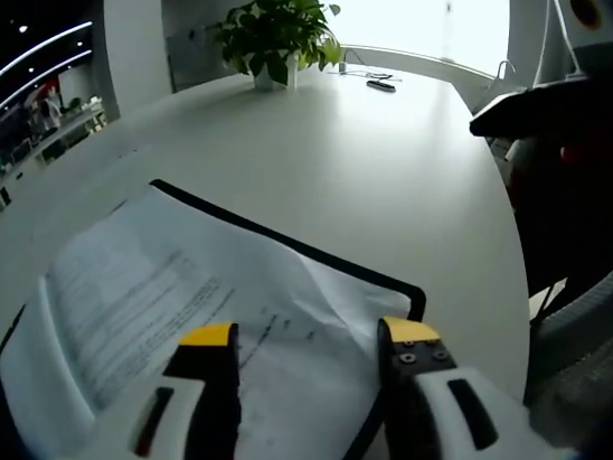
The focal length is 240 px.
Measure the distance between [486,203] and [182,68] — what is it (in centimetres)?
360.4

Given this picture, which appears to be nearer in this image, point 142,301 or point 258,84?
point 142,301

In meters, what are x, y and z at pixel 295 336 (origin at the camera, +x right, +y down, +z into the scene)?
(-0.006, 0.057, 0.117)

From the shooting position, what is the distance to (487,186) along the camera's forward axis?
0.767 feet

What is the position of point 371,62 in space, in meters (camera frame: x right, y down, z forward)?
(0.582, -1.469, 1.637)

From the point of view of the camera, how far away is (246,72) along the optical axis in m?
0.520

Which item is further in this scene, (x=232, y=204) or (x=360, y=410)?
(x=232, y=204)

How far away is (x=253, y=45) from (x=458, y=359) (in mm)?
724

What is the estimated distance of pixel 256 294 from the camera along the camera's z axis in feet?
0.448

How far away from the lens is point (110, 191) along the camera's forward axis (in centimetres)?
24.8

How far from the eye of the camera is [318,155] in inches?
11.14

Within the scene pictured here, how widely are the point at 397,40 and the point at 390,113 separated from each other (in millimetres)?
1850

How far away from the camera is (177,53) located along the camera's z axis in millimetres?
2183

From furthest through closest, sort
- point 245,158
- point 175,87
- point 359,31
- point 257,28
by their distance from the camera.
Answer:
point 175,87 → point 359,31 → point 257,28 → point 245,158

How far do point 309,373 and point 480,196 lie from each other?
10.10 inches

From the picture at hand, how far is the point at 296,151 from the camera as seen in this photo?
0.290m

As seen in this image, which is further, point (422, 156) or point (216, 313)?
point (422, 156)

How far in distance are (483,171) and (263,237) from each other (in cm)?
31.2

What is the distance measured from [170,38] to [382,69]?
9.931 feet

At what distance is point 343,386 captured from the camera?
0.315ft

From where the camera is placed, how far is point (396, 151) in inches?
11.47

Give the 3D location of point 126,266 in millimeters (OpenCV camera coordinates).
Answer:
(-144, 32, 148)

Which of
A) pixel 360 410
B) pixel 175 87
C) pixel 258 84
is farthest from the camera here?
pixel 175 87
